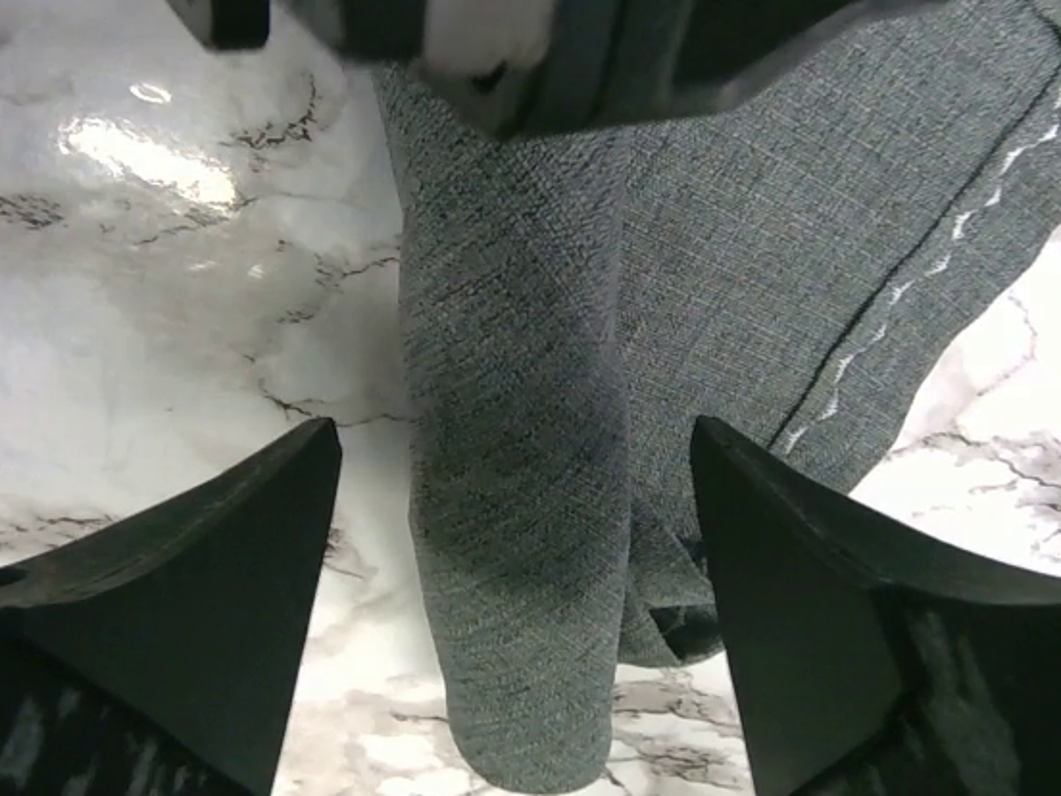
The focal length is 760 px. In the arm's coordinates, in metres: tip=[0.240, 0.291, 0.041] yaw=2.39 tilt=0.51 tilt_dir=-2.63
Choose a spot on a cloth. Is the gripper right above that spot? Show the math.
Cloth: at (765, 266)
Going straight down, the gripper lands at: (512, 438)
Gap right in the image ≈ 0.063 m
Gap up in the image ≈ 0.023 m
Image right, in the arm's axes = (cos(yaw), sin(yaw)) = (cos(2.39), sin(2.39)) = (-0.731, 0.683)
Image up, in the arm's axes = (-sin(yaw), cos(yaw)) = (-0.683, -0.731)
Move = gap right × image right + gap up × image up = 0.063 × (-0.731, 0.683) + 0.023 × (-0.683, -0.731) = (-0.062, 0.026) m
Goal = tip + move = (0.240, 0.291) + (-0.062, 0.026) = (0.178, 0.317) m
Distance to move = √((-0.062)² + 0.026²) = 0.067 m
Lined up (within 0.02 m)? 0.067 ≥ 0.02, so no
